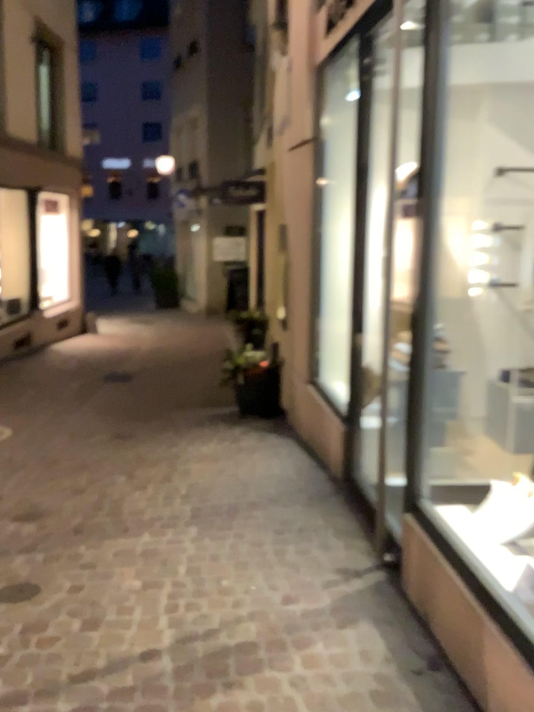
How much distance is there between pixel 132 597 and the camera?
2898 millimetres

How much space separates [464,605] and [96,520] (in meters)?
2.02

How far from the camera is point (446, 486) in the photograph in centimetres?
418

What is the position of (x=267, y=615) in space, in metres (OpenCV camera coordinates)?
(0.00, 0.97, 2.77)

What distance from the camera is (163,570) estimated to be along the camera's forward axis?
3126 millimetres

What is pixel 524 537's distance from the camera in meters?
2.82

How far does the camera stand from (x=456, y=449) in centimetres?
488

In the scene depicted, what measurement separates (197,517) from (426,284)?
68.5 inches

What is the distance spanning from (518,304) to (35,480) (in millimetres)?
3294

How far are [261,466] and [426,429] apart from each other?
1734mm

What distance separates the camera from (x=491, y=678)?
2146 mm

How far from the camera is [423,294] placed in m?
2.81

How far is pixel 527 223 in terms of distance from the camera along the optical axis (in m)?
4.72

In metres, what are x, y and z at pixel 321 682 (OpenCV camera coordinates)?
(0.17, 1.03, 2.35)

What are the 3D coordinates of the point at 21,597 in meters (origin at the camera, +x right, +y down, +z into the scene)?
(-0.97, 0.96, 2.90)

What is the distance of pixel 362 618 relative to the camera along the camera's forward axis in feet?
9.01
